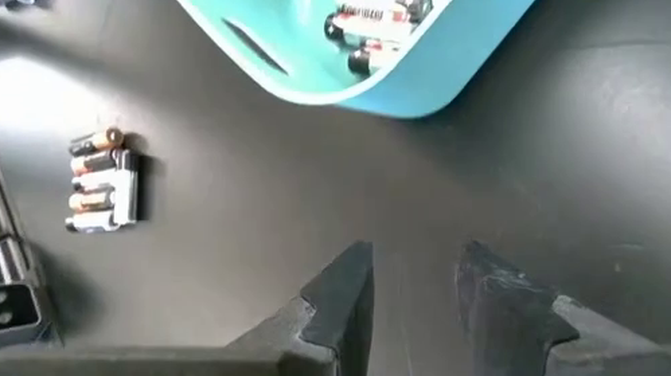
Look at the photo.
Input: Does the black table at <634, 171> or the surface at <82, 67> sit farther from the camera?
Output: The surface at <82, 67>.
